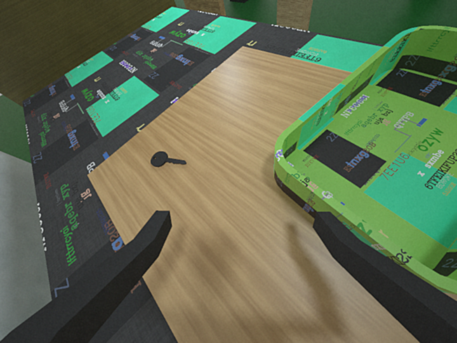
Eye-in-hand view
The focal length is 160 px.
The axial distance from the jaws to the key near (x=164, y=159) is 12 centimeters.
The axial distance from the jaws to the tray near (x=386, y=154) is 7 centimeters.
The axial distance from the jaws to the surface at (x=254, y=258) is 2 centimeters.
The axial distance from the jaws to the surface at (x=400, y=150) is 7 centimeters.
